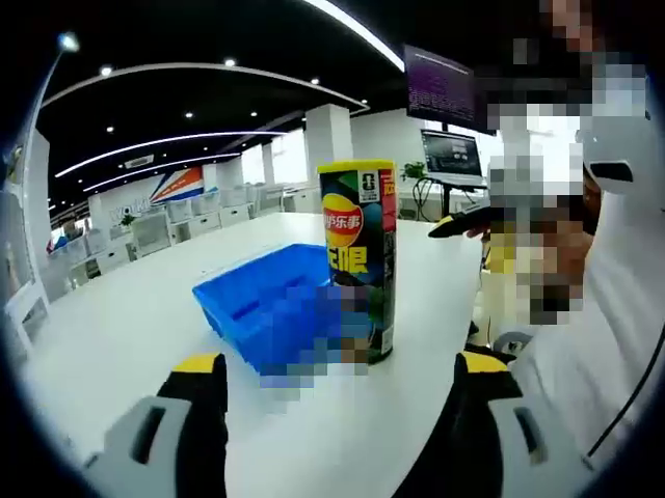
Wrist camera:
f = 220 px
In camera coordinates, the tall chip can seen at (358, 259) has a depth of 0.2 m.
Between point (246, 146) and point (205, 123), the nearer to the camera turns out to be point (205, 123).
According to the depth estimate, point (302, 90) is 3.3 m from the camera.
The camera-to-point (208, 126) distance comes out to 3.7 m.
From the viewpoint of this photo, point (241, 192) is 2.5 m away.
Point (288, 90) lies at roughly 3.2 m from the camera.
